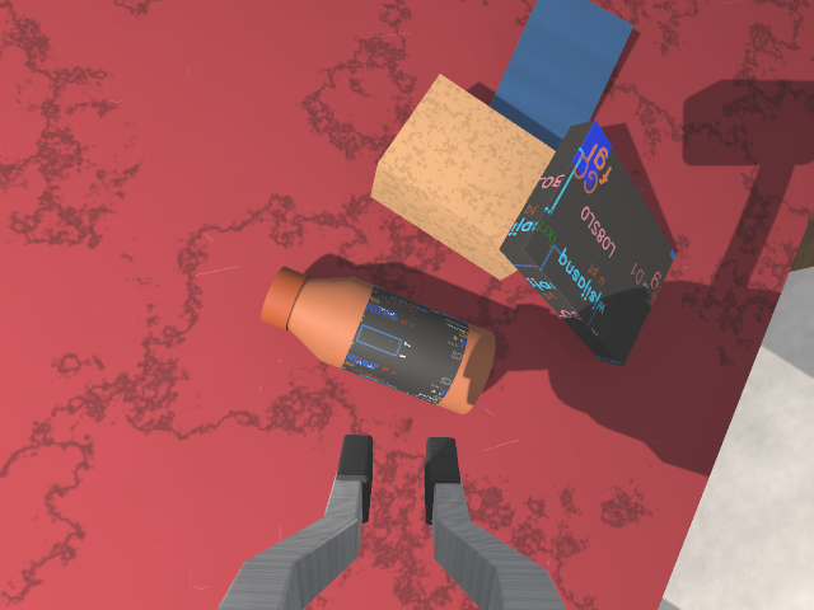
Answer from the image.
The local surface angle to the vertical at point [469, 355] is 80 deg.
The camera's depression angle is 77 deg.
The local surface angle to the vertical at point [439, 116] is 90 deg.
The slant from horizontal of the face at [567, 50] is 14 deg.
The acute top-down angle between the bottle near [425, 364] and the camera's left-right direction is 20 deg.
